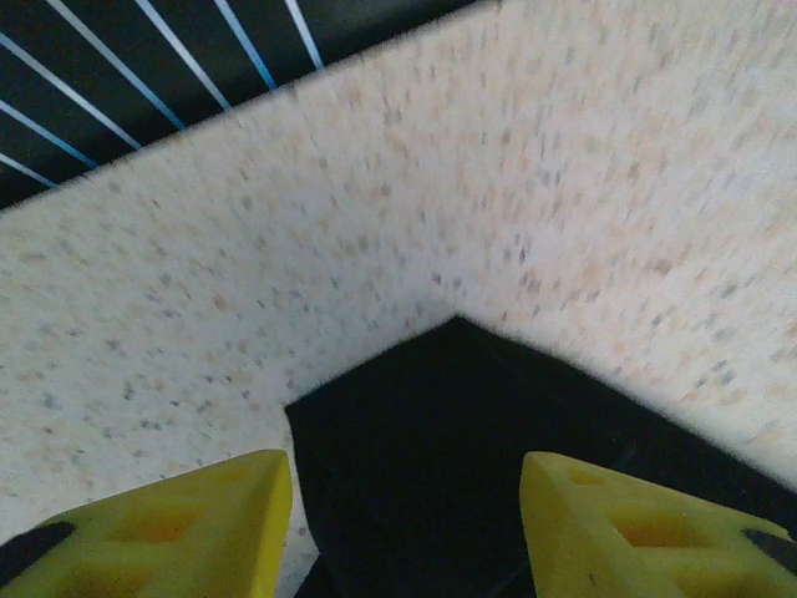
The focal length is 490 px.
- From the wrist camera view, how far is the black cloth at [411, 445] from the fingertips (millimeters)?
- About 30 millimeters.
